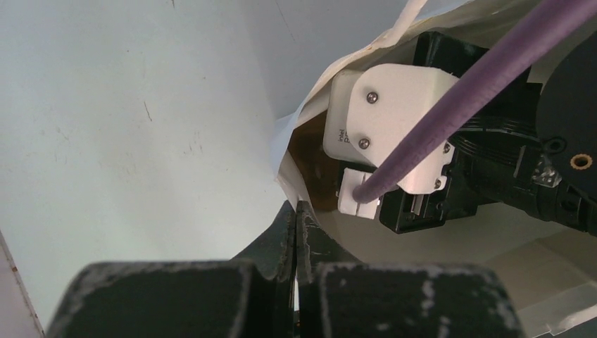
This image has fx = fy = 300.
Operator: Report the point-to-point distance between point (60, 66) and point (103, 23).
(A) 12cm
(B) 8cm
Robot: B
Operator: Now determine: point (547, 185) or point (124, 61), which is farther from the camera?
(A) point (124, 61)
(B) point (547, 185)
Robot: A
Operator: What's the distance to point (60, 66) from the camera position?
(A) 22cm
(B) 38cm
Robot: B
